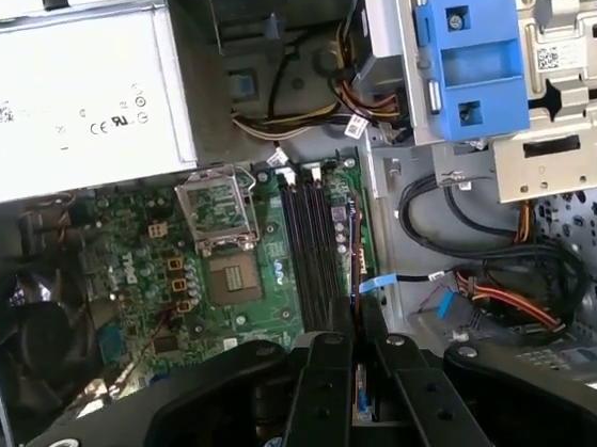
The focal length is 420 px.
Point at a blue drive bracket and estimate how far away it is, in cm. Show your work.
Position in the image: (468, 31)
Edge pixels: (427, 51), (519, 40)
Span in the image = √((519 - 427)² + (51 - 40)²) = 93 px
Real span ≈ 4.2 cm
Depth = focal length × real span / span in the image = 420 × 4.2 / 93 = 19.0 cm
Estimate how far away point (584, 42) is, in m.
0.20
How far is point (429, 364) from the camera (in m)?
0.11
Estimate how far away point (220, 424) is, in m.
0.10
